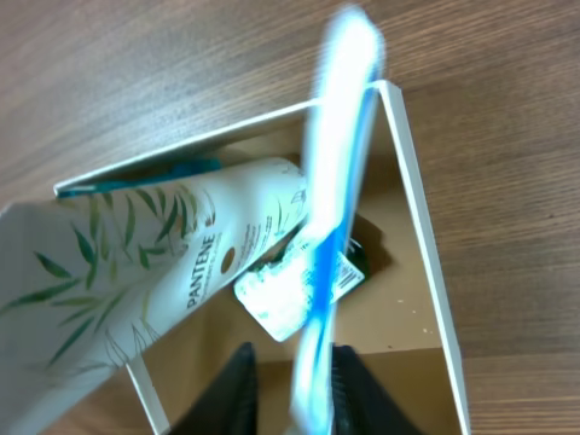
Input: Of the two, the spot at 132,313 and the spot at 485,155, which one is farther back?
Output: the spot at 485,155
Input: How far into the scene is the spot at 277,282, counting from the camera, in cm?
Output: 27.1 centimeters
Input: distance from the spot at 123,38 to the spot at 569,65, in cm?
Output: 29.7 centimeters
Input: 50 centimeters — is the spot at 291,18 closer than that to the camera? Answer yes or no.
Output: yes
